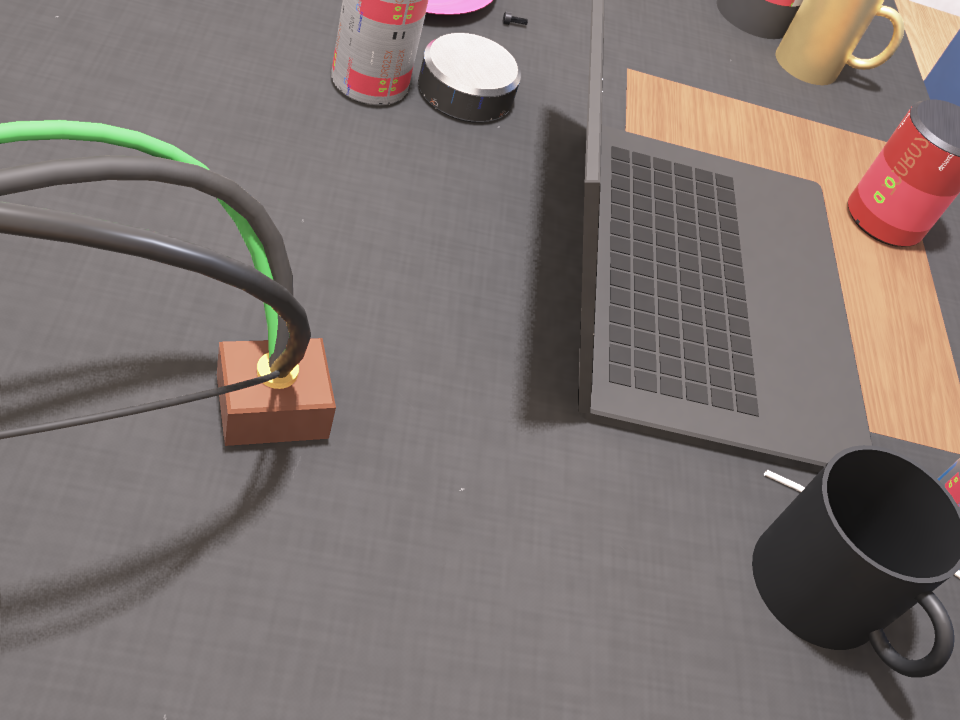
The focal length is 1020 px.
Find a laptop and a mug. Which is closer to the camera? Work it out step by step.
Laptop: pixel (710, 300), depth ≈ 78.1 cm
Mug: pixel (846, 581), depth ≈ 57.7 cm
Depths: 57.7 < 78.1
Closer to the camera: mug
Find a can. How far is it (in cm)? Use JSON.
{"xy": [911, 176], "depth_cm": 84.9}
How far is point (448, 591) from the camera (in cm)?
58.9
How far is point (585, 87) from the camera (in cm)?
94.3
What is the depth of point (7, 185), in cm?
47.2
